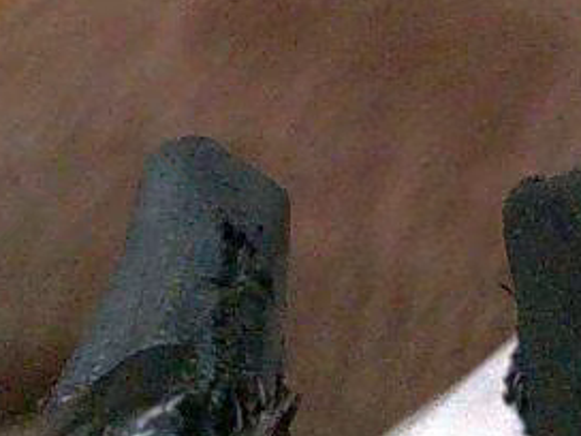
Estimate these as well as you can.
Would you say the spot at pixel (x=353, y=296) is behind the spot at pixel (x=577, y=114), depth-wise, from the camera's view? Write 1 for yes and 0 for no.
1
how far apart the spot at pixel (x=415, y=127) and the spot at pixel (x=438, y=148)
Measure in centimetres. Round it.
2cm
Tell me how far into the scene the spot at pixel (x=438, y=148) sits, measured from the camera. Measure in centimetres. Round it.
51cm
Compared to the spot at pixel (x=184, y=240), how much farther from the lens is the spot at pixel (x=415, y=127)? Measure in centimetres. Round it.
45cm
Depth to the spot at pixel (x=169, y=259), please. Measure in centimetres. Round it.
7cm
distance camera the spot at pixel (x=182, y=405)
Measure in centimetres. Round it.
6cm
